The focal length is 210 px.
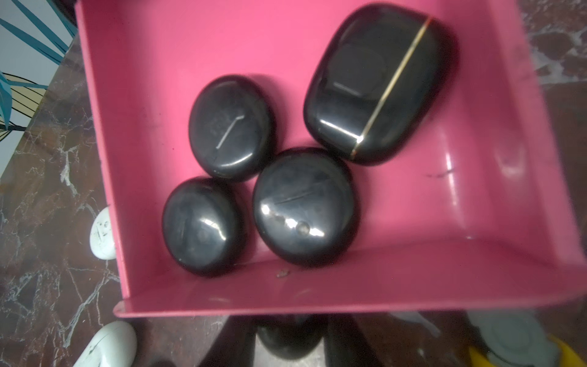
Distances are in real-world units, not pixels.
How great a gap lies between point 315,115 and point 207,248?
8.2cm

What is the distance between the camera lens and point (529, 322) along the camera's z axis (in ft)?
0.274

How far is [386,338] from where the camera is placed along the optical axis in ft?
0.369

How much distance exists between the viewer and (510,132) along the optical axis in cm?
6.1

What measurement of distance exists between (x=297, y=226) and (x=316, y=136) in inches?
1.46

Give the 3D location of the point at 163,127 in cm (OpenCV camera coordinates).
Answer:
(-8.0, -3.1, 13.3)

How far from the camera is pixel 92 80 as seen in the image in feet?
0.367

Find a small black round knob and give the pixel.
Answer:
[288,338]

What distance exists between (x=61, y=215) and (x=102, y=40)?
27.0cm

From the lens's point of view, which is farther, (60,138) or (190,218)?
(60,138)

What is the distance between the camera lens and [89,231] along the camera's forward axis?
23.8 cm

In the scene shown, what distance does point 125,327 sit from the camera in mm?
170

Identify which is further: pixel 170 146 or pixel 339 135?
pixel 170 146

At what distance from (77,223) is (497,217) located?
0.380 metres

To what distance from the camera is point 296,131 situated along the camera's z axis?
0.353 ft

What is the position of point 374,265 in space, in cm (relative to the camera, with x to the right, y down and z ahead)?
(3.4, 3.2, 8.2)

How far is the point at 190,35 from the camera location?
0.125 m
